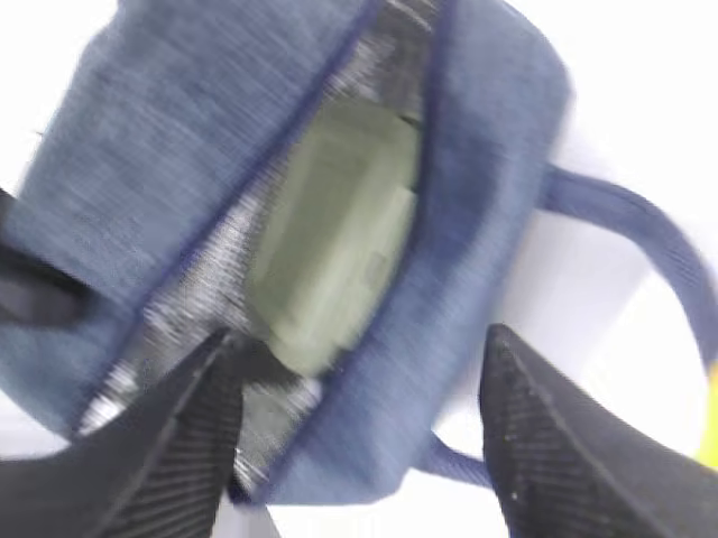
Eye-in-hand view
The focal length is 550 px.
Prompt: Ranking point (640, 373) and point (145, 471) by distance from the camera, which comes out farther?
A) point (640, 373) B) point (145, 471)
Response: A

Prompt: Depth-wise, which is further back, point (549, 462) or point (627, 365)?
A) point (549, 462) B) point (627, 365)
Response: B

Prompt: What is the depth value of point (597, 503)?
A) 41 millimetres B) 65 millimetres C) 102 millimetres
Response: B

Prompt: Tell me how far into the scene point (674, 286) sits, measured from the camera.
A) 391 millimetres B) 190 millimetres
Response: B

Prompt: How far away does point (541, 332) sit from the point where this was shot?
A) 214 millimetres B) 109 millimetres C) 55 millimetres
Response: A

